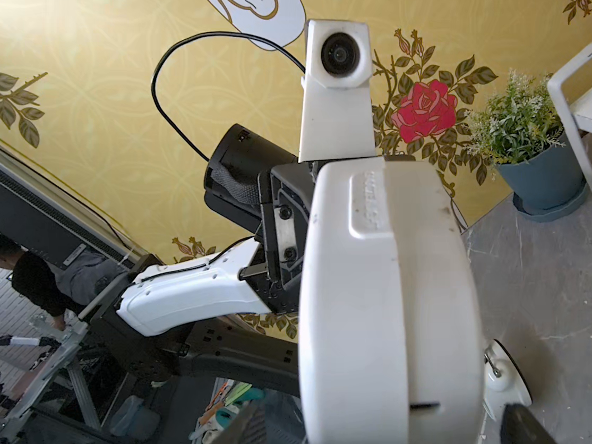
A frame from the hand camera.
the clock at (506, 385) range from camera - 36.7 cm
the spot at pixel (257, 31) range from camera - 61.0 cm
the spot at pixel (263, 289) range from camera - 37.4 cm
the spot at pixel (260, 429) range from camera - 10.1 cm
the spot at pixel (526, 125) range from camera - 49.6 cm
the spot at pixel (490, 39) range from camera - 60.3 cm
